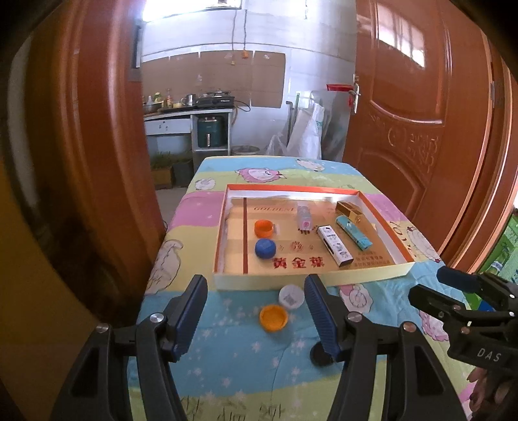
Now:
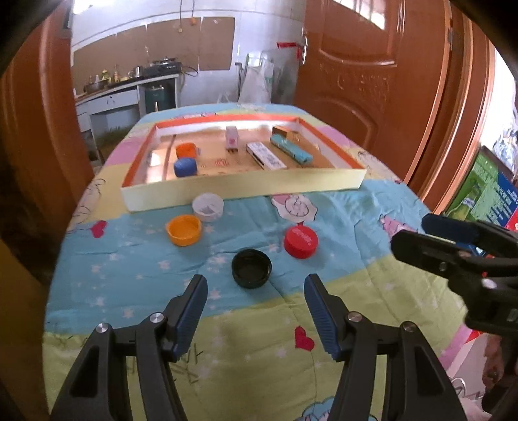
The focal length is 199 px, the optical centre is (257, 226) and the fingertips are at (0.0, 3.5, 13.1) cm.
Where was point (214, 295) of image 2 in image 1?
[296, 371]
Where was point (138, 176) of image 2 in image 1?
[220, 252]
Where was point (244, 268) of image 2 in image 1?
[319, 354]
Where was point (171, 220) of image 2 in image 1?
[262, 308]
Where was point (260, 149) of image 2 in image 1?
[330, 235]
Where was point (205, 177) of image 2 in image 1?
[288, 270]
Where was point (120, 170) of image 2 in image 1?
[197, 235]
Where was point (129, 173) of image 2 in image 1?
[217, 253]
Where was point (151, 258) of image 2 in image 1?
[244, 339]
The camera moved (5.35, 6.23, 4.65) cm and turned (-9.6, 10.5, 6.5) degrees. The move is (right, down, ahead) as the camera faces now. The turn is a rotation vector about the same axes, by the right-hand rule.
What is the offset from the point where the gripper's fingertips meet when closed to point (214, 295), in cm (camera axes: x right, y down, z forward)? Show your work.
Match in image 1: (296, 371)
Lens distortion: too large to triangulate
Estimated depth ≈ 13.8 cm
Right of the camera ≈ -3.1 cm
Down from the camera ≈ 5.1 cm
Offset = (right, down, depth) - fingertips = (-3.1, 5.1, 13.8) - (0.0, 3.5, 13.1) = (-3.1, 1.6, 0.7) cm
Between the fingers? maybe
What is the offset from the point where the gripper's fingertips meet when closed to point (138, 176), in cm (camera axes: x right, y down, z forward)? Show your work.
Match in image 1: (220, 252)
Lens distortion: too large to triangulate
Estimated depth ≈ 21.2 cm
Right of the camera ≈ -14.9 cm
Down from the camera ≈ -6.2 cm
Offset = (right, down, depth) - fingertips = (-14.9, -6.2, 21.2) - (0.0, 3.5, 13.1) = (-14.9, -9.7, 8.1) cm
Between the fingers? no
